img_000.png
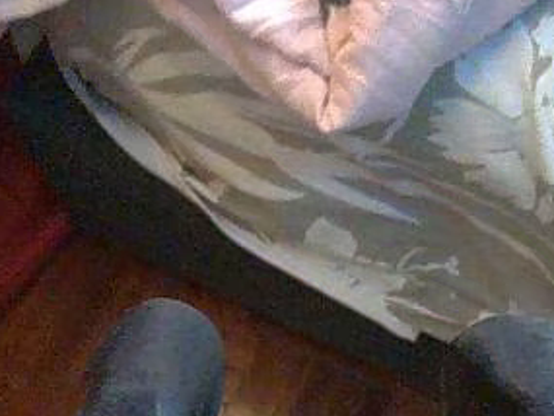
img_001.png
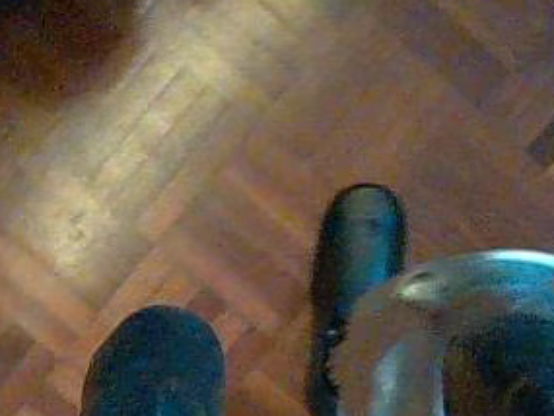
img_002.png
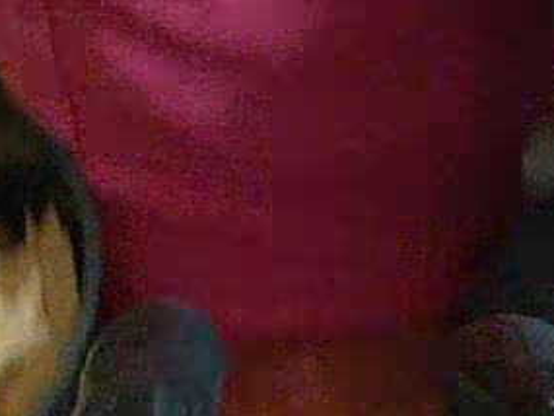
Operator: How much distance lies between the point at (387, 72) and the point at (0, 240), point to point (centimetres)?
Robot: 34.0
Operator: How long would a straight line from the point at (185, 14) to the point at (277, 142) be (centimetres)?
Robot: 12.4
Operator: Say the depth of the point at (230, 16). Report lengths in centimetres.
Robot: 40.7
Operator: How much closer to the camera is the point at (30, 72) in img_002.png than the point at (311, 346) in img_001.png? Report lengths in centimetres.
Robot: 19.6
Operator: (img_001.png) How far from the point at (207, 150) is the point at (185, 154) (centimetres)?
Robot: 1.8
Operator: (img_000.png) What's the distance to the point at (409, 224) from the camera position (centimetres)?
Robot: 42.8
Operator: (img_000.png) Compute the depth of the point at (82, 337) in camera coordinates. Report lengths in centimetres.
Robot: 72.2
